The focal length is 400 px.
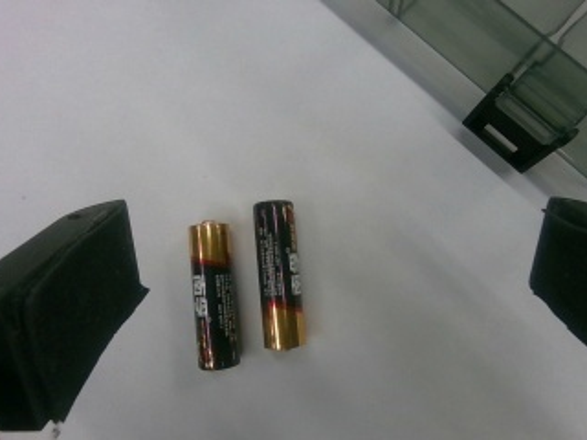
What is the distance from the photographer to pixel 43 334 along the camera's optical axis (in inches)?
2.38

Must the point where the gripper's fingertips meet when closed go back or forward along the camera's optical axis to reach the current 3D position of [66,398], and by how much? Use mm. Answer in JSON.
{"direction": "back", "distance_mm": 46}

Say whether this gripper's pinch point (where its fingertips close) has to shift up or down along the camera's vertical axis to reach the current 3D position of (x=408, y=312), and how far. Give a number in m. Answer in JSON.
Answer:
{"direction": "down", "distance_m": 0.026}

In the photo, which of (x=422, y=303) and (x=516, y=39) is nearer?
(x=516, y=39)

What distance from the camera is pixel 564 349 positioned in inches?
5.17

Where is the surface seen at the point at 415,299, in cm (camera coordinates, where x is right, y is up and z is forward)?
(4.3, -2.8, 13.8)

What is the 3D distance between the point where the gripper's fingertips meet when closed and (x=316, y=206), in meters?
0.035

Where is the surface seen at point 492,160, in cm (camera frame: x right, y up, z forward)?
(7.1, 2.1, 14.0)

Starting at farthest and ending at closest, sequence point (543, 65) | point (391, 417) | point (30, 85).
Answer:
point (30, 85) > point (391, 417) > point (543, 65)

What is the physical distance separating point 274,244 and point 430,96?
0.078 m

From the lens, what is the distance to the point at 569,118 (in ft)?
0.359

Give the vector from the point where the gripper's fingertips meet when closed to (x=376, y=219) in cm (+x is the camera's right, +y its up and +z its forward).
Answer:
(1.8, 0.7, 3.0)

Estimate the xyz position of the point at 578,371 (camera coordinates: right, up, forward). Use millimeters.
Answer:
(96, -51, 130)

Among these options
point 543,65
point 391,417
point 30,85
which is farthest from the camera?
point 30,85

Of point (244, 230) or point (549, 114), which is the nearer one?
point (549, 114)

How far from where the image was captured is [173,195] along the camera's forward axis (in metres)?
0.151

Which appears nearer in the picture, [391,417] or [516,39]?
[516,39]

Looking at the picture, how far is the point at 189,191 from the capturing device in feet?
0.495

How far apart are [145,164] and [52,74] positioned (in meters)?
0.056

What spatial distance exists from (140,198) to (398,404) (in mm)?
120

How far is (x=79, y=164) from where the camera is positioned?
15.7 cm

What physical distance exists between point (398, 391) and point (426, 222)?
0.195 feet

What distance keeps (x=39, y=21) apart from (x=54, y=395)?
0.536 feet

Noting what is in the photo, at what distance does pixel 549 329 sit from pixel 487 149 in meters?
0.065

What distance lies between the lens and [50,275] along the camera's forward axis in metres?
0.062

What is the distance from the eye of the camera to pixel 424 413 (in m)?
0.135

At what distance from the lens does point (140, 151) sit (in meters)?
0.155
